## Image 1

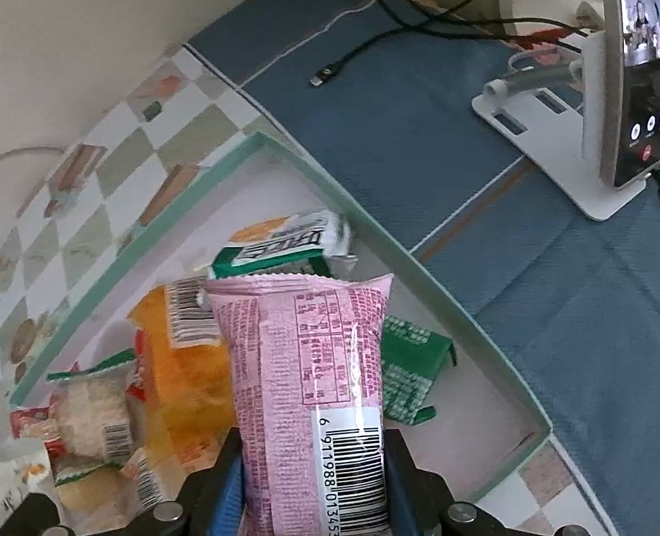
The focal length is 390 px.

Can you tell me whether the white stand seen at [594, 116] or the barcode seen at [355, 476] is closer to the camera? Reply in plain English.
Checking the white stand seen at [594, 116] against the barcode seen at [355, 476], the one with less depth is the barcode.
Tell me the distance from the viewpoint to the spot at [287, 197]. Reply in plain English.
In this image, the depth of the spot at [287, 197] is roughly 24.0 cm.
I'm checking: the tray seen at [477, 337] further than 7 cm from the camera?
yes
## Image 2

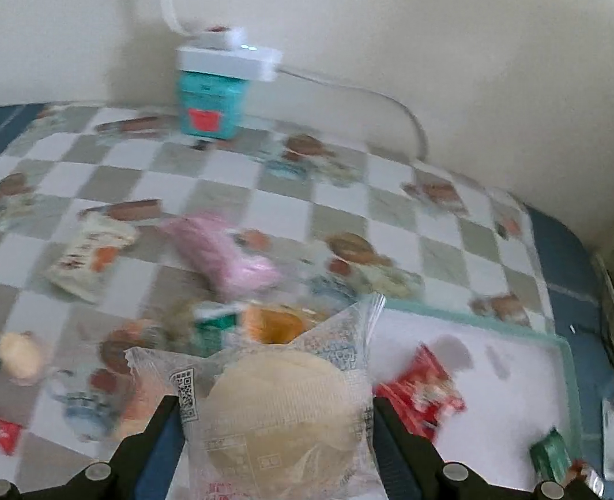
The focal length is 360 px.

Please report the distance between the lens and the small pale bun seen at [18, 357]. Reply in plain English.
The camera's distance to the small pale bun seen at [18, 357] comes out to 19.9 cm.
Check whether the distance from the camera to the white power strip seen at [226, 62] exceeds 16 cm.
yes
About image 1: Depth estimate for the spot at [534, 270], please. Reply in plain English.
The camera's distance to the spot at [534, 270] comes out to 18.2 cm.
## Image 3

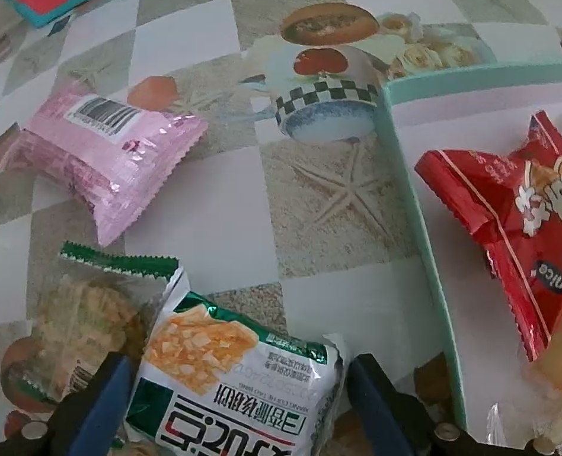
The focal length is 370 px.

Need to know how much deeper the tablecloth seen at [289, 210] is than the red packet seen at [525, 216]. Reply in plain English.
Relative to the camera, the tablecloth seen at [289, 210] is deeper than the red packet seen at [525, 216] by 5.4 cm.
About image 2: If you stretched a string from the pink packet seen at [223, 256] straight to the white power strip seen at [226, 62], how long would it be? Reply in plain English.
As the crow flies, the pink packet seen at [223, 256] to the white power strip seen at [226, 62] is 23.6 cm.
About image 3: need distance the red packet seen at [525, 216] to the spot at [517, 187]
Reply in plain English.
The Euclidean distance from the red packet seen at [525, 216] to the spot at [517, 187] measures 0.9 cm.
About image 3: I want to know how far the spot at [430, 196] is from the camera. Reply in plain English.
Along the camera's viewing axis, the spot at [430, 196] is 13.4 cm out.
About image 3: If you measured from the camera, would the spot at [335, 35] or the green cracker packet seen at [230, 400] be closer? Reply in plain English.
Of the spot at [335, 35] and the green cracker packet seen at [230, 400], the one in front from the camera's view is the green cracker packet seen at [230, 400].
